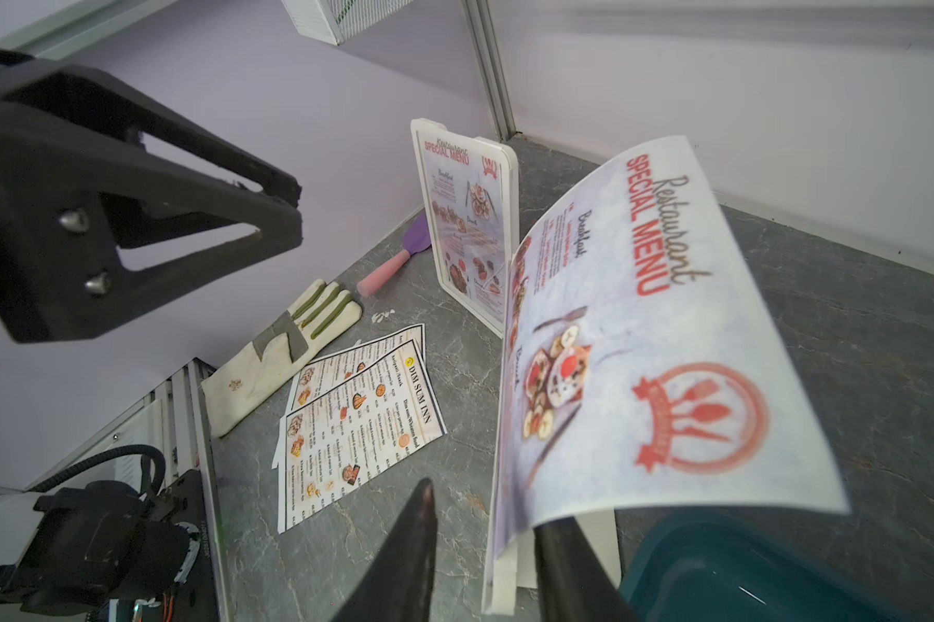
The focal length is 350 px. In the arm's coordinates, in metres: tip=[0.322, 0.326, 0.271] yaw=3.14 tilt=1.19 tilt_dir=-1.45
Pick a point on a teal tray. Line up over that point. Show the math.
Teal tray: pixel (709, 568)
Going straight down, the gripper lands at: (576, 584)
Gap right in the picture ≈ 0.099 m
Gap up in the picture ≈ 0.008 m
Picture right, in the arm's axes = (cos(yaw), sin(yaw)) = (cos(3.14), sin(3.14)) = (-1.000, 0.002)
Picture up, in the arm's axes = (-sin(yaw), cos(yaw)) = (-0.002, -1.000)
Move = gap right × picture right + gap up × picture up = 0.099 × (-1.000, 0.002) + 0.008 × (-0.002, -1.000) = (-0.099, -0.008) m
New position = tip + move = (0.322, 0.326) + (-0.099, -0.008) = (0.223, 0.318) m
Distance to move = √((-0.099)² + (-0.008)²) = 0.099 m
Lined up before moving (within 0.02 m)? 0.099 ≥ 0.02, so no
